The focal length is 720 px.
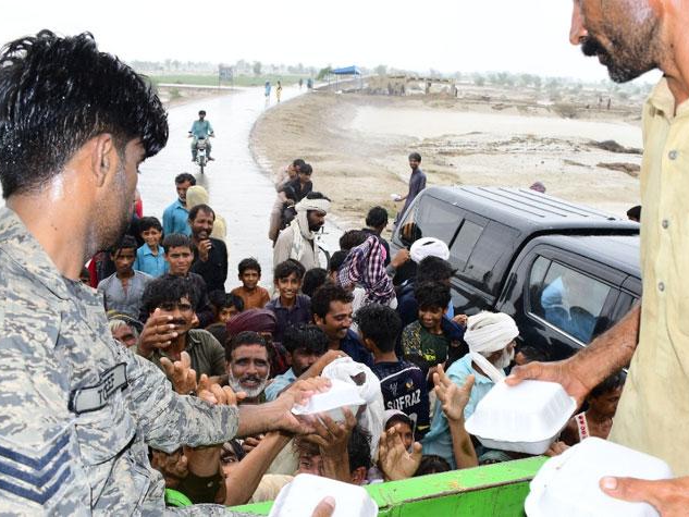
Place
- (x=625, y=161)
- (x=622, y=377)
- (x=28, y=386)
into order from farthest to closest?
(x=625, y=161)
(x=622, y=377)
(x=28, y=386)

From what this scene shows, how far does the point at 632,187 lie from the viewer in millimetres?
23985

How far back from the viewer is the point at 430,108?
5744cm

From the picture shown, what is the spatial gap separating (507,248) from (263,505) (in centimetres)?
398

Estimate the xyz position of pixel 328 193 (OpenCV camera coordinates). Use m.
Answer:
(-0.39, -1.59, 17.66)

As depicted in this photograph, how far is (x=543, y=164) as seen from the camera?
28577mm

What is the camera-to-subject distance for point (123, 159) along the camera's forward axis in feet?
5.64

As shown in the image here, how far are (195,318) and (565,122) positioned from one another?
2111 inches

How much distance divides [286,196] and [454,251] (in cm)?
338

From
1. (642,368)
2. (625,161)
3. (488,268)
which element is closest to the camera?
(642,368)

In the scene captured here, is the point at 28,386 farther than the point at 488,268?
No

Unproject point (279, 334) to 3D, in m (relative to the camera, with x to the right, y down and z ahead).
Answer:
(-0.51, 0.59, 5.67)

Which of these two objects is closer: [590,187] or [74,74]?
[74,74]

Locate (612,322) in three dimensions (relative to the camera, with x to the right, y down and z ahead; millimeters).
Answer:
(1818, 436, 4874)

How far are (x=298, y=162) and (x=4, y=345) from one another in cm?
954

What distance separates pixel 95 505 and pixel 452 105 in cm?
6078

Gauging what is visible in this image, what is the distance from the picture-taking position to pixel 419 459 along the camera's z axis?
3309mm

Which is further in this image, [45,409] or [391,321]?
[391,321]

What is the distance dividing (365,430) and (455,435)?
1.43ft

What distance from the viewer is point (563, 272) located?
5.39m

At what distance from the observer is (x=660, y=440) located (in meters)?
1.93

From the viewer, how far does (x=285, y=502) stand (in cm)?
209

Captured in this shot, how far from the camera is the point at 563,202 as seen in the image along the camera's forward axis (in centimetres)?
716
